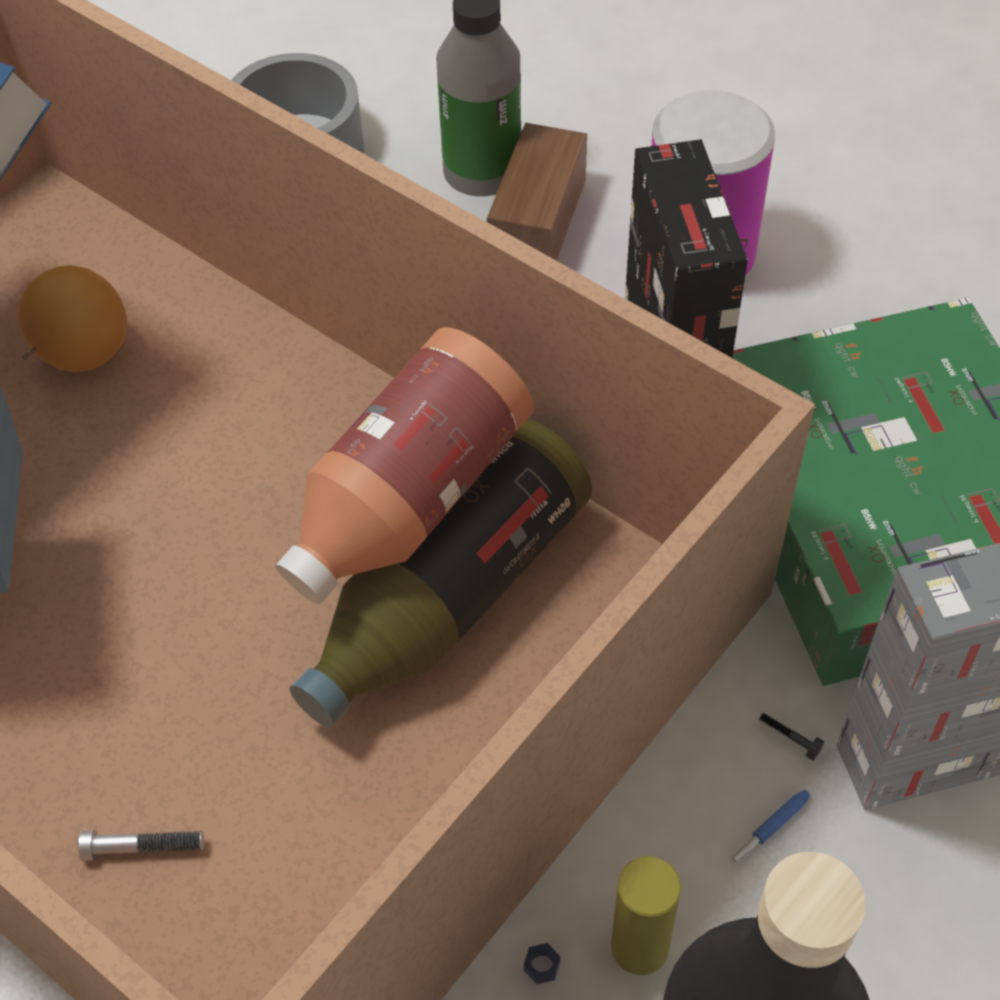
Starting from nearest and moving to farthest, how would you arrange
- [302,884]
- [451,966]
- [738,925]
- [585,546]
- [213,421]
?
[738,925] < [451,966] < [302,884] < [585,546] < [213,421]

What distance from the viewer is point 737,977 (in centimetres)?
52.5

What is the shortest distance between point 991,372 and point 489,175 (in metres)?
0.360

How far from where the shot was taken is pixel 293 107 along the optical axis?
1124mm

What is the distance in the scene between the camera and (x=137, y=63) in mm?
927

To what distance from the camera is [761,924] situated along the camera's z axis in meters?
0.482

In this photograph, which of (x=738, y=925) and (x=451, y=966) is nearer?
(x=738, y=925)

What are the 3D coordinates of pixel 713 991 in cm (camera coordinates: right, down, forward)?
(7.3, 16.7, 53.7)

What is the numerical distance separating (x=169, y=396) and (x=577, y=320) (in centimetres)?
29.6

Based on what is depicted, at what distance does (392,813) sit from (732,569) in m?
0.215

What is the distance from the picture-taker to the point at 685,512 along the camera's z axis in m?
0.867

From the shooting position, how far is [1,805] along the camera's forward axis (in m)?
0.818

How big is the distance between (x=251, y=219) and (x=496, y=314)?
0.197 metres

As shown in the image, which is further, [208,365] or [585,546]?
[208,365]

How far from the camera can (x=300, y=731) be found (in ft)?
2.757

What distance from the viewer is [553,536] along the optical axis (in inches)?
34.51

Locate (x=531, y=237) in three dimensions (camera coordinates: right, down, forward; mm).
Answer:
(20, -168, 1009)
